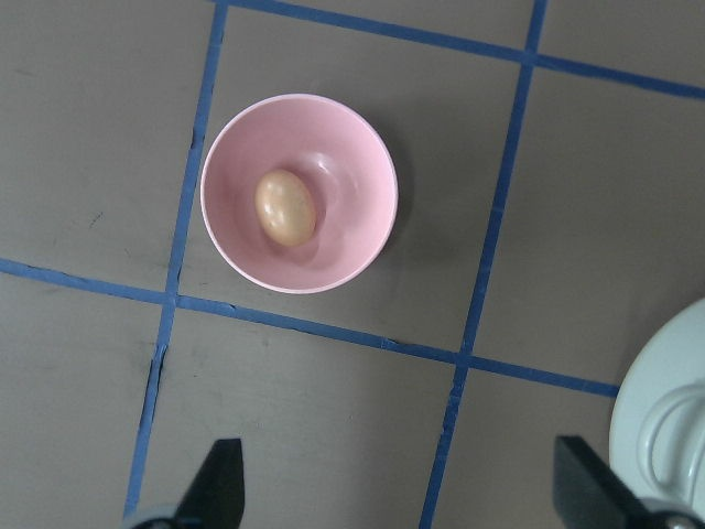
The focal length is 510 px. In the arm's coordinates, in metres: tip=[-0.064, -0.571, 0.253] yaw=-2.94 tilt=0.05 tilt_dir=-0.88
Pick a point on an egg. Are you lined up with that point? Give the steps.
Egg: at (284, 206)
Where the gripper would land: (379, 320)
Gap right in the image: about -0.067 m
Gap up in the image: about 0.089 m
Image right, in the arm's axes = (cos(yaw), sin(yaw)) = (cos(-2.94), sin(-2.94)) = (-0.980, -0.200)
Image up, in the arm's axes = (-sin(yaw), cos(yaw)) = (0.200, -0.980)
Move = gap right * image right + gap up * image up = -0.067 * (-0.980, -0.200) + 0.089 * (0.200, -0.980) = (0.083, -0.074) m
New position = tip + move = (-0.064, -0.571) + (0.083, -0.074) = (0.019, -0.645) m
Length of the move = sqrt(0.083^2 + (-0.074)^2) = 0.111 m
Lined up (within 0.02 m)? 0.111 >= 0.02, so no
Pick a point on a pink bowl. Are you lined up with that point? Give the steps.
Pink bowl: at (312, 137)
Where the gripper would land: (379, 320)
Gap right in the image: about -0.049 m
Gap up in the image: about 0.142 m
Image right, in the arm's axes = (cos(yaw), sin(yaw)) = (cos(-2.94), sin(-2.94)) = (-0.980, -0.200)
Image up, in the arm's axes = (-sin(yaw), cos(yaw)) = (0.200, -0.980)
Move = gap right * image right + gap up * image up = -0.049 * (-0.980, -0.200) + 0.142 * (0.200, -0.980) = (0.076, -0.129) m
New position = tip + move = (-0.064, -0.571) + (0.076, -0.129) = (0.012, -0.700) m
Length of the move = sqrt(0.076^2 + (-0.129)^2) = 0.150 m
Lined up (within 0.02 m)? 0.150 >= 0.02, so no
